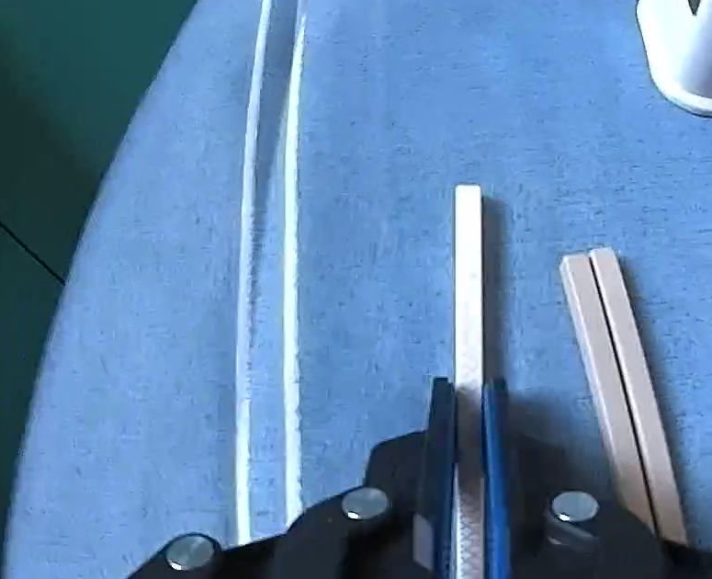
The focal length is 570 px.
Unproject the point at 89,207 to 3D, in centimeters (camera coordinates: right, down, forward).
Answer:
(-33.5, -9.4, 64.2)

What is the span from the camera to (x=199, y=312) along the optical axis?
0.148 meters

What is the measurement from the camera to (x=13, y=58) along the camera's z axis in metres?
0.460

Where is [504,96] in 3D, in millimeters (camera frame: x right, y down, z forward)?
(46, -61, 166)

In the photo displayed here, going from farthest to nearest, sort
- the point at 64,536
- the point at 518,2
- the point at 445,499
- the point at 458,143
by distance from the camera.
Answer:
the point at 518,2
the point at 458,143
the point at 64,536
the point at 445,499

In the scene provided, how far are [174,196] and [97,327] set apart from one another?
4.6 centimetres

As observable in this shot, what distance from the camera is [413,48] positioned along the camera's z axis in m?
0.178

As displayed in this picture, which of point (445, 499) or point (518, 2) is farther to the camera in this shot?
point (518, 2)

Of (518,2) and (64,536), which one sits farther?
(518,2)

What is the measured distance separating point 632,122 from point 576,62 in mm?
30

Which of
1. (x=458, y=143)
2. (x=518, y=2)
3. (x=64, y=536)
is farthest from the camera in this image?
(x=518, y=2)

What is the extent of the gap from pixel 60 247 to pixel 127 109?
0.209 metres

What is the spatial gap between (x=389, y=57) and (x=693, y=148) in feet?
0.343

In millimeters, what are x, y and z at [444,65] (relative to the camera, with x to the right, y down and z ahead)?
(27, -73, 174)

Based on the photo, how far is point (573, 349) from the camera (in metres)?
0.132

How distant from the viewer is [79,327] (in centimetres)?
15.1

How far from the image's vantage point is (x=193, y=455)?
132mm

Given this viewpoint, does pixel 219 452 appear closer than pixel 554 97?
Yes

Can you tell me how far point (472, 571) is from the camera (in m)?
0.112

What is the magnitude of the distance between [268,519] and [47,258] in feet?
1.864

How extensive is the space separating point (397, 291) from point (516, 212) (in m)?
0.040

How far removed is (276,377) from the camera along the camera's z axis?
0.452 feet

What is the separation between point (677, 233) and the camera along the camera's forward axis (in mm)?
141
